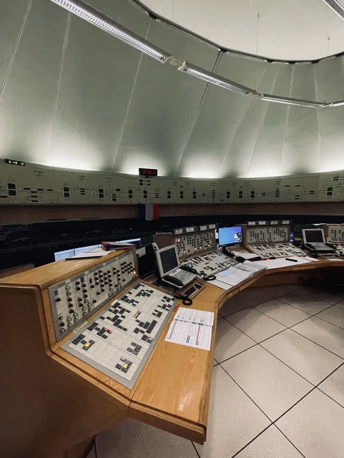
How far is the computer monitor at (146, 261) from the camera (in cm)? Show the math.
Edges: (144, 246), (148, 276)
True size across the line of sight ≈ 31.7 cm
Size in pixels = √((148 − 144)² + (276 − 246)²) = 30 px
Focal length ≈ 180 px
Depth = focal length × true size / size in pixels = 180 × 31.7 / 30 = 190.2 cm
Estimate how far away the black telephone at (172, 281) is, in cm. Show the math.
Edges: (163, 277), (183, 285)
True size across the line of sight ≈ 19.1 cm
Size in pixels = √((183 − 163)² + (285 − 277)²) = 22 px
Depth = focal length × true size / size in pixels = 180 × 19.1 / 22 = 156.3 cm
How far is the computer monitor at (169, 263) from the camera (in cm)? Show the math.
Edges: (165, 247), (170, 273)
True size across the line of sight ≈ 27.0 cm
Size in pixels = √((170 − 165)² + (273 − 247)²) = 26 px
Depth = focal length × true size / size in pixels = 180 × 27.0 / 26 = 186.9 cm
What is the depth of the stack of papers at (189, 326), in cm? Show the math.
Edges: (169, 326), (211, 335)
True size across the line of sight ≈ 28.3 cm
Size in pixels = √((211 − 169)² + (335 − 326)²) = 43 px
Depth = focal length × true size / size in pixels = 180 × 28.3 / 43 = 118.5 cm
